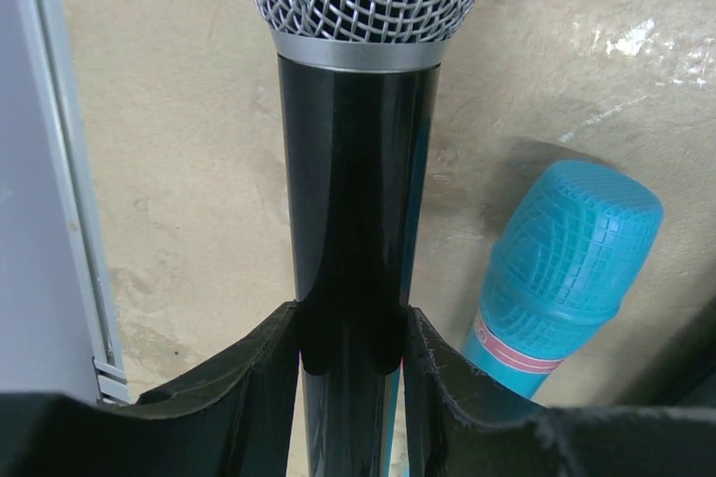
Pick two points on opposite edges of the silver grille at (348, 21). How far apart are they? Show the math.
Real size ≈ 3.8 cm
Edges: (268, 21), (460, 21)
Size in the image = 460 − 268 = 192 px
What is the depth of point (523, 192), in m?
0.16
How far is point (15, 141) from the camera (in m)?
0.24
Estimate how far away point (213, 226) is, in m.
0.21
